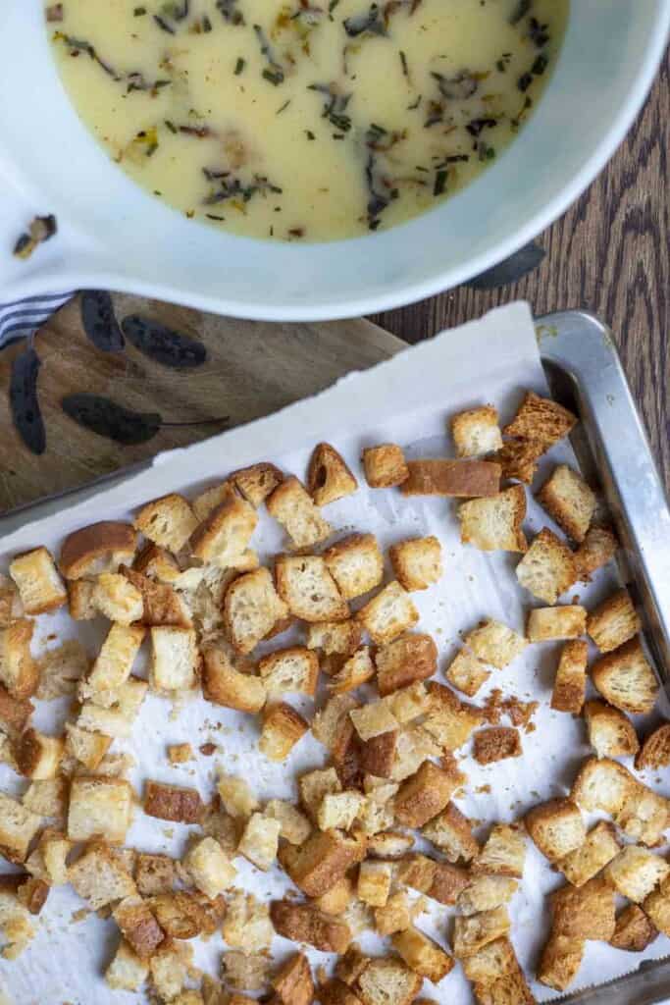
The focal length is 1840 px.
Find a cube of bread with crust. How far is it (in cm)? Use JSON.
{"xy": [251, 609], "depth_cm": 72.1}
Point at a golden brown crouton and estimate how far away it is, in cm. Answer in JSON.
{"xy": [452, 478], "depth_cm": 70.7}
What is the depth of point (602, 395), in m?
0.71
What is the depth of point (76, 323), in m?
0.72
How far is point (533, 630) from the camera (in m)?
0.72
